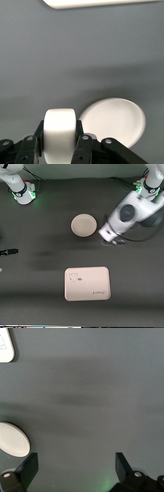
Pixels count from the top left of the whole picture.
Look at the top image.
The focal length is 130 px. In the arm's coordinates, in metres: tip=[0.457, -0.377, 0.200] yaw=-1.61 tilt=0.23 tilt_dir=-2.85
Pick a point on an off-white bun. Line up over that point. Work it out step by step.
Off-white bun: at (59, 133)
Spot straight below the gripper: (61, 133)
Error right in the image ≈ -0.001 m
Error up in the image ≈ 0.023 m
Image right, in the arm's axes = (cos(yaw), sin(yaw)) = (cos(-1.61), sin(-1.61)) = (-0.039, -0.999)
Image up, in the arm's axes = (-sin(yaw), cos(yaw)) = (0.999, -0.039)
Move = error right · image right + error up · image up = -0.001 · (-0.039, -0.999) + 0.023 · (0.999, -0.039) = (0.023, 0.000) m
New position = tip + move = (0.457, -0.377) + (0.023, 0.000) = (0.480, -0.377) m
Distance to move = √(0.023² + 0.000²) = 0.023 m
Lined up before the move (within 0.02 m)? 0.023 ≥ 0.02, so no
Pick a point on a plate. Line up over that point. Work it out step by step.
Plate: at (116, 121)
Spot straight below the gripper: (61, 133)
Error right in the image ≈ 0.174 m
Error up in the image ≈ -0.134 m, ignoring height (the point only appears above the landing spot because of the viewpoint)
Image right, in the arm's axes = (cos(yaw), sin(yaw)) = (cos(-1.61), sin(-1.61)) = (-0.039, -0.999)
Image up, in the arm's axes = (-sin(yaw), cos(yaw)) = (0.999, -0.039)
Move = error right · image right + error up · image up = 0.174 · (-0.039, -0.999) + (-0.134) · (0.999, -0.039) = (-0.141, -0.169) m
New position = tip + move = (0.457, -0.377) + (-0.141, -0.169) = (0.316, -0.546) m
Distance to move = √((-0.141)² + (-0.169)²) = 0.220 m
Lined up before the move (within 0.02 m)? 0.220 ≥ 0.02, so no
